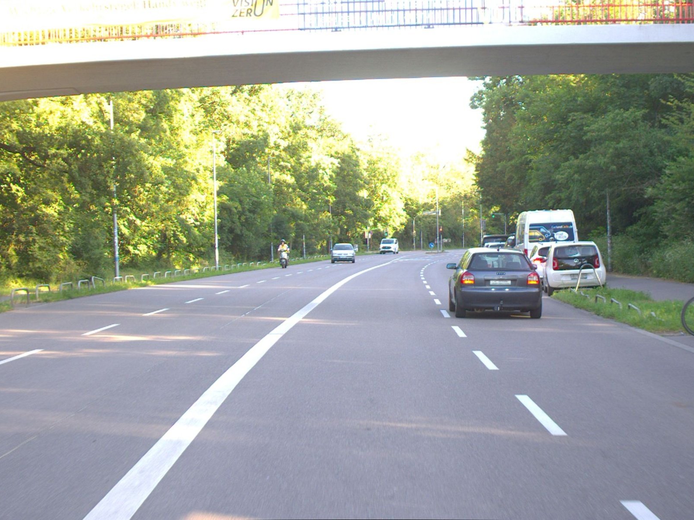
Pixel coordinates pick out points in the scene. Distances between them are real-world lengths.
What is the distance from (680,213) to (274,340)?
2821 centimetres

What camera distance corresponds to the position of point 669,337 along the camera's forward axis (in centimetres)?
2357

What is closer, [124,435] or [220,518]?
[220,518]

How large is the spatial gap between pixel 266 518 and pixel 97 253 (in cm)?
5333

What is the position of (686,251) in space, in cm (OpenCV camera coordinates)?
(1079, -25, 4707)

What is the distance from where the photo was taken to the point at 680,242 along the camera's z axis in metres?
49.5

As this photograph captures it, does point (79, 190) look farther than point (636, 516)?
Yes

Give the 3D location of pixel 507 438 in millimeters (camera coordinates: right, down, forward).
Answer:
(1246, 1379, 11536)

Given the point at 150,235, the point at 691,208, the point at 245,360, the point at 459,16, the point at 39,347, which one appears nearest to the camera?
the point at 245,360

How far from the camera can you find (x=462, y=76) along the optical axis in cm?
3414

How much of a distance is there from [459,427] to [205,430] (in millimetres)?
2063

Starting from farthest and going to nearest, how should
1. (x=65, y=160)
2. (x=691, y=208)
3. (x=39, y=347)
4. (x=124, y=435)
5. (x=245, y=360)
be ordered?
(x=65, y=160)
(x=691, y=208)
(x=39, y=347)
(x=245, y=360)
(x=124, y=435)

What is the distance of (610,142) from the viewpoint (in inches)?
2209

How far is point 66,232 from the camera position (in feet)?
179

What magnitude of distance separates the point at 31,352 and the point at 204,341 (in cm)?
269

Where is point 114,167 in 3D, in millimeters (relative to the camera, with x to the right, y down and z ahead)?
(-8548, -3400, 54699)

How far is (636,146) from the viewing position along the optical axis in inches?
1974

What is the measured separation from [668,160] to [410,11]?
2252 cm

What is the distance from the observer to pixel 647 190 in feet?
174

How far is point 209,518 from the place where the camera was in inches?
321

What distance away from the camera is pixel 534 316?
96.9ft

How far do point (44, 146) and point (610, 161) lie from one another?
65.0 ft

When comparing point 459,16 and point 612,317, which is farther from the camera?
point 459,16
